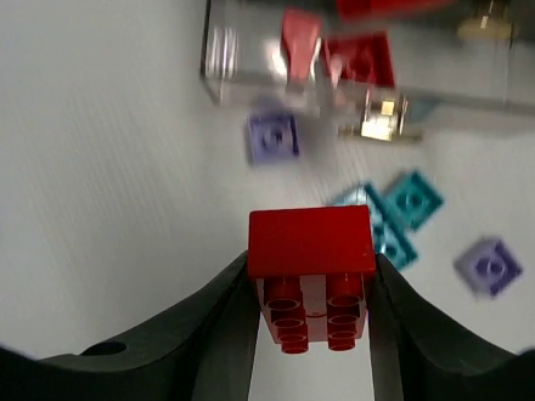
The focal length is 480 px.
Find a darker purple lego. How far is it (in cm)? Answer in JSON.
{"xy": [271, 131], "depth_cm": 31.3}
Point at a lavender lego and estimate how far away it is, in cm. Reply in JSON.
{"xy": [488, 265], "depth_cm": 33.5}
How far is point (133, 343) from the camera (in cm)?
7.9
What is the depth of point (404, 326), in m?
0.09
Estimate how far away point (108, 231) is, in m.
0.32
